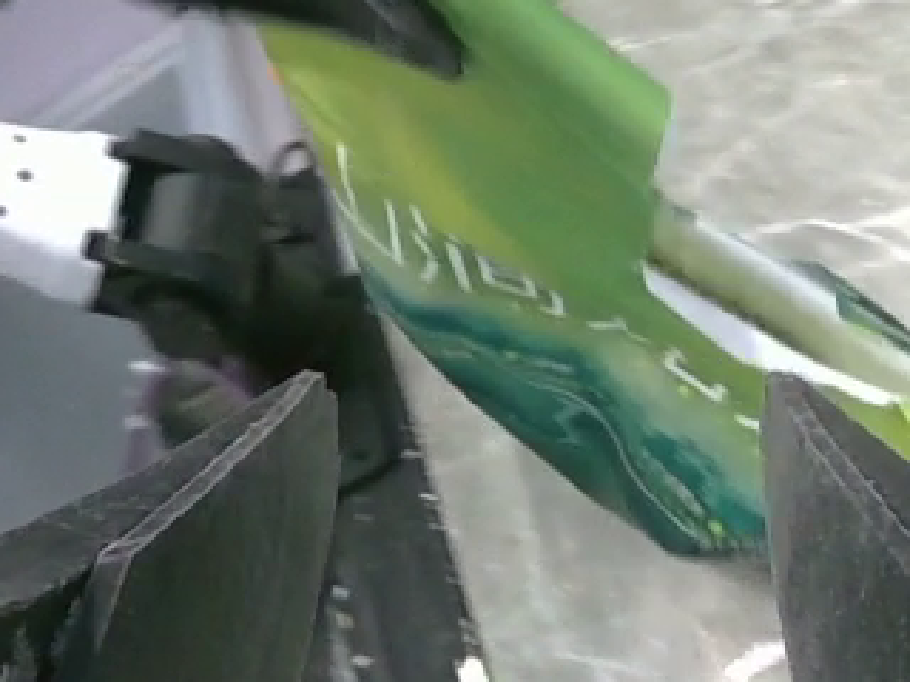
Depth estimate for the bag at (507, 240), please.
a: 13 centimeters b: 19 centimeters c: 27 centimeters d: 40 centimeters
c
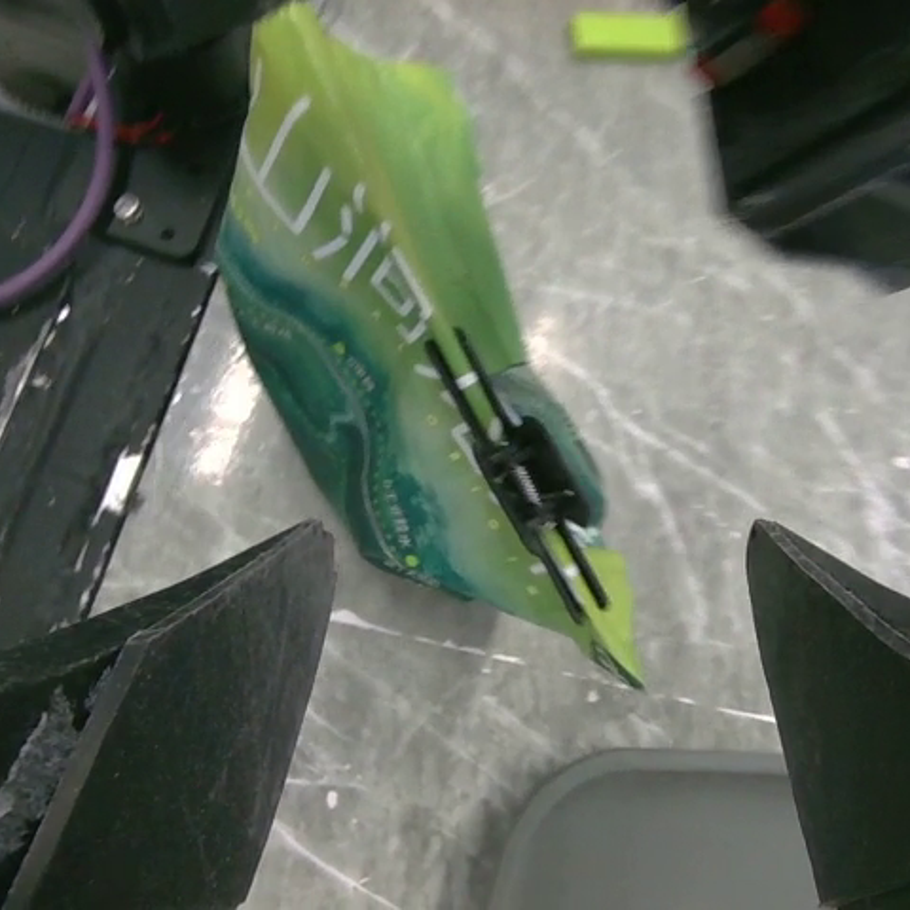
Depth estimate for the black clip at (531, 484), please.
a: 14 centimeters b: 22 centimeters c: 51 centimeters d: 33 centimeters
b
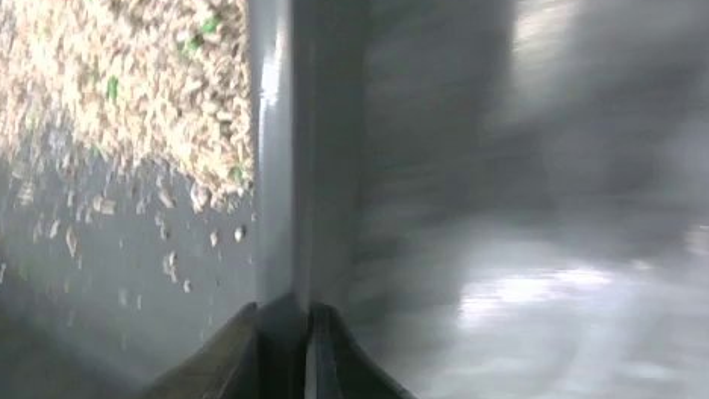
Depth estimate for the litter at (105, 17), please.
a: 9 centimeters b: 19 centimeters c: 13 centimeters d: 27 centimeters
b
